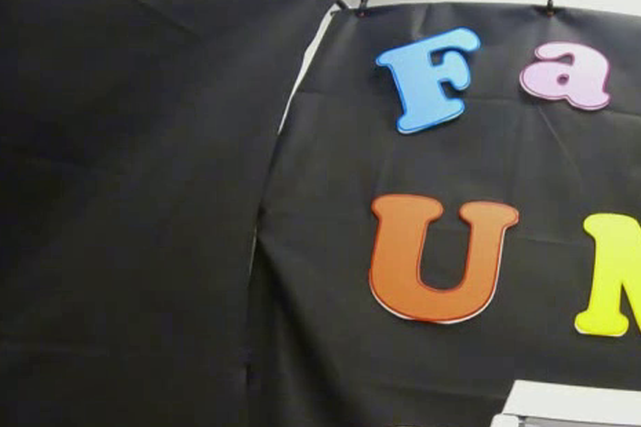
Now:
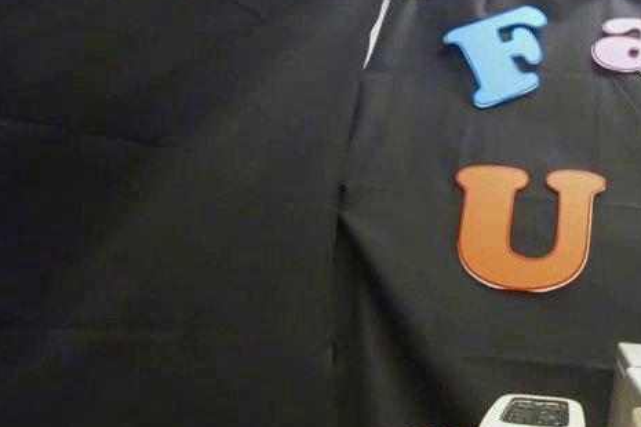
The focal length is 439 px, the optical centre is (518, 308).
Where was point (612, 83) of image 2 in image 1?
[538, 111]
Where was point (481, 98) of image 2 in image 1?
[405, 124]
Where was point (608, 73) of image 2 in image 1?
[535, 101]
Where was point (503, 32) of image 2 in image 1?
[435, 55]
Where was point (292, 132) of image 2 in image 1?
[217, 156]
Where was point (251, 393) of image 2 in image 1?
[169, 410]
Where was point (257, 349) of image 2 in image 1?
[174, 368]
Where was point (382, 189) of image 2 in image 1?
[300, 214]
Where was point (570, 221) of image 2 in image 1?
[480, 253]
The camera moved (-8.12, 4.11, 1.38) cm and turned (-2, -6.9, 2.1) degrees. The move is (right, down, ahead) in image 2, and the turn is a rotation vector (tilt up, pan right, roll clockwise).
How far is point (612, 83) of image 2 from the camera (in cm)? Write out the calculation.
Match in image 1: (538, 111)
Lens distortion: too large to triangulate
Estimated depth ≈ 85.9 cm
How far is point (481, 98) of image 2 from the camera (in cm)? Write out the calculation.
Match in image 1: (405, 124)
Lens distortion: too large to triangulate
Estimated depth ≈ 87.4 cm
